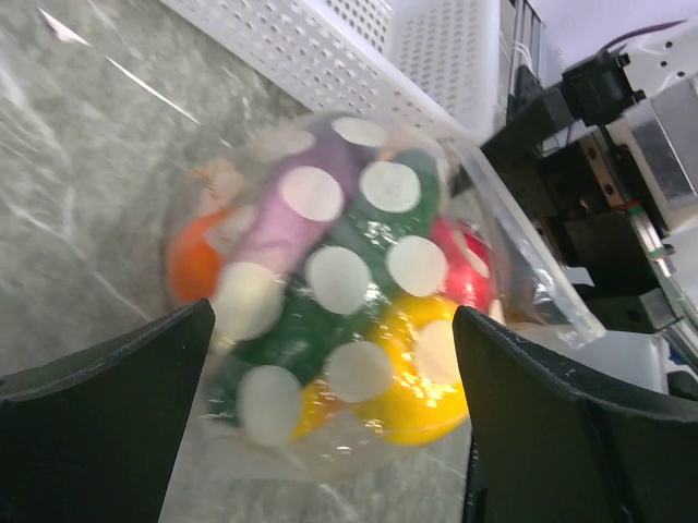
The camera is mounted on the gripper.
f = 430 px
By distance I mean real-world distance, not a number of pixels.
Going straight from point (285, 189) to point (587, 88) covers 18.3 centimeters.
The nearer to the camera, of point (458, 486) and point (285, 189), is point (285, 189).
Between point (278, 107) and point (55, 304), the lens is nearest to point (55, 304).
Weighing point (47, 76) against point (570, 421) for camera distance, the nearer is point (570, 421).
